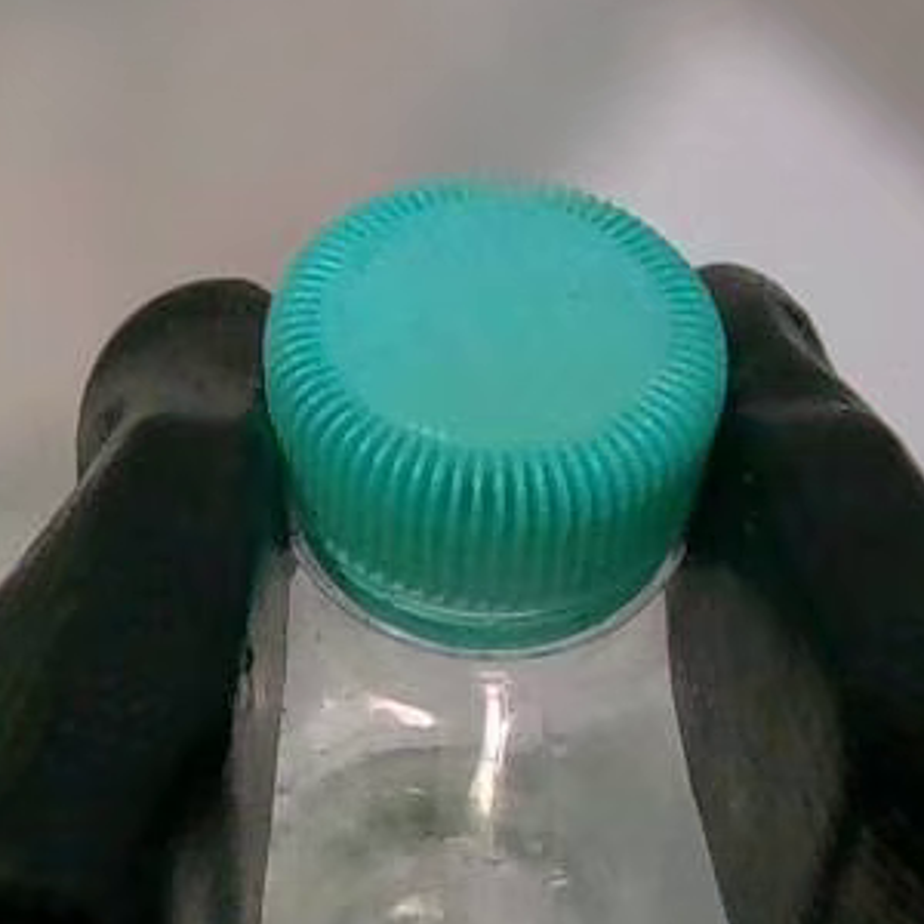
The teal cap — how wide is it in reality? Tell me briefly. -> Approximately 1.1 inches.
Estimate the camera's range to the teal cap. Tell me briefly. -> Its depth is about 3.0 inches.
